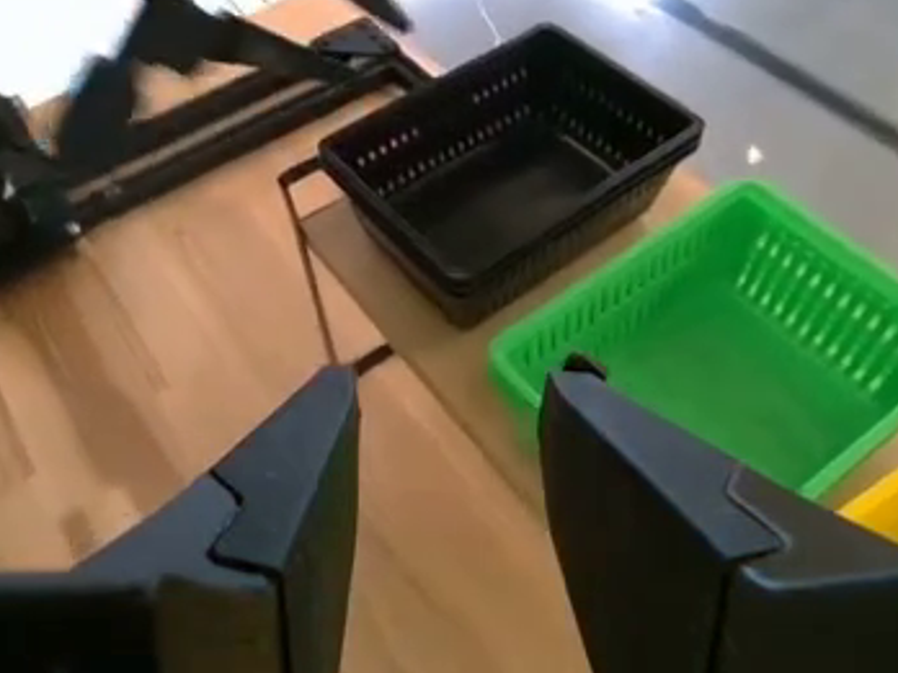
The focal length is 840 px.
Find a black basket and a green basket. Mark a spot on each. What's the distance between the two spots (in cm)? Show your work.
Black basket: pixel (522, 153), depth ~ 49.7 cm
Green basket: pixel (757, 331), depth ~ 38.7 cm
Offset across the image ~ 13.1 cm
Depth offset = 49.7 - 38.7 = 11.0 cm
Straight-line distance = sqrt(offset across the image**2 + depth offset**2) = sqrt(13.1**2 + 11.0**2) = 17.1 cm
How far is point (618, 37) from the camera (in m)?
2.342
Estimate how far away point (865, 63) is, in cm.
218.8
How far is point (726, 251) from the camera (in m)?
0.388
